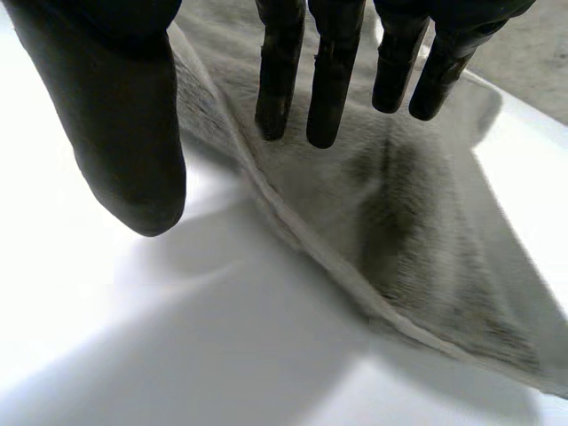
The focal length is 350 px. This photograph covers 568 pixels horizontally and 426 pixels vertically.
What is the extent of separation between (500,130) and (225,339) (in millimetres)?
442

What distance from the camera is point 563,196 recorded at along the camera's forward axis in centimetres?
37.1

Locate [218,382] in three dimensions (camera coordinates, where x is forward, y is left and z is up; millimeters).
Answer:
(173, 31, -86)

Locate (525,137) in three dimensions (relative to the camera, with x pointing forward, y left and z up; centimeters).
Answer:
(46.3, -32.7, 9.8)

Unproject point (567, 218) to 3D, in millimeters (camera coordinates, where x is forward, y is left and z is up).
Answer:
(342, -283, -9)

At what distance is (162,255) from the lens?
0.20 m

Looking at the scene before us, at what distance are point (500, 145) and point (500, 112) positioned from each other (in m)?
0.12

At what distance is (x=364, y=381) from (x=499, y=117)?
45.1 centimetres

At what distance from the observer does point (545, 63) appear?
1.793ft

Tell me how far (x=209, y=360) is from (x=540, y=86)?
0.66 meters

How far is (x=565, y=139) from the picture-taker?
504 mm

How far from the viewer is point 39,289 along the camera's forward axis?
0.18 m

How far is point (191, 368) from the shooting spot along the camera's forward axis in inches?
6.85

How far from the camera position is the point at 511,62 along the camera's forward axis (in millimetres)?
575

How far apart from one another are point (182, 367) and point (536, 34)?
26.86 inches

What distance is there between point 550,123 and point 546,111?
3.7 centimetres

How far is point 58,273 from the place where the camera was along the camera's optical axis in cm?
18.5

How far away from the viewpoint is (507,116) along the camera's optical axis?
0.50 metres
